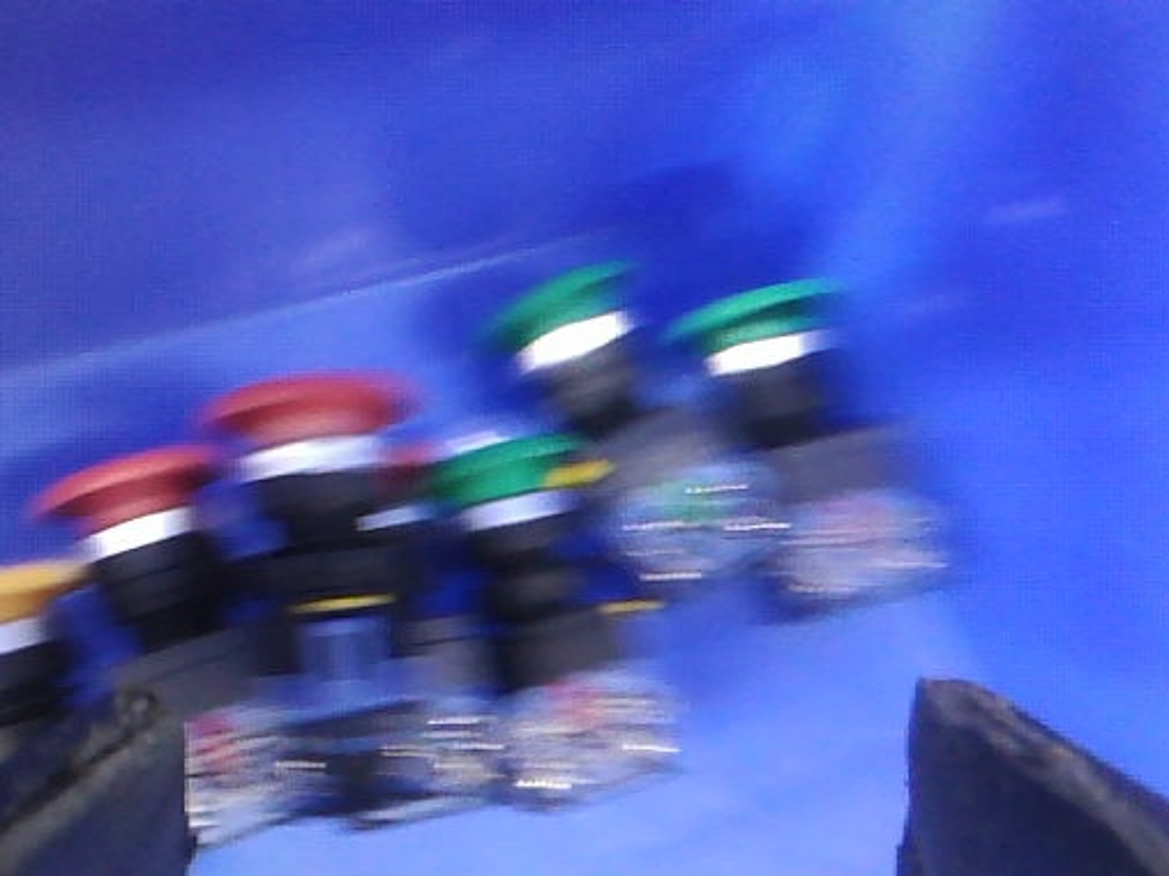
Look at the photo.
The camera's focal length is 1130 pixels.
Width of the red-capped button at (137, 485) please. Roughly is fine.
Looks like 1cm.

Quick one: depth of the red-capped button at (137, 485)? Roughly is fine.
Its depth is about 20cm.

